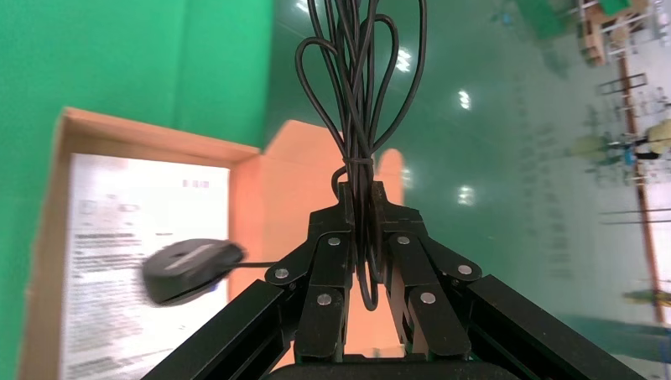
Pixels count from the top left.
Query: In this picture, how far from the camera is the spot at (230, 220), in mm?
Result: 423 mm
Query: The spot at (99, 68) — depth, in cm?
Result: 35.6 cm
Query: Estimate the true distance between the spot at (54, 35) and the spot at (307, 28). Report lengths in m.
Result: 0.323 m
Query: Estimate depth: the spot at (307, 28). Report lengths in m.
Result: 0.553 m
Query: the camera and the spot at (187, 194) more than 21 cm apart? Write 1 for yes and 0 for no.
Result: 1
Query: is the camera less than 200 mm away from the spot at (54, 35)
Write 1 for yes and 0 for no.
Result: 0
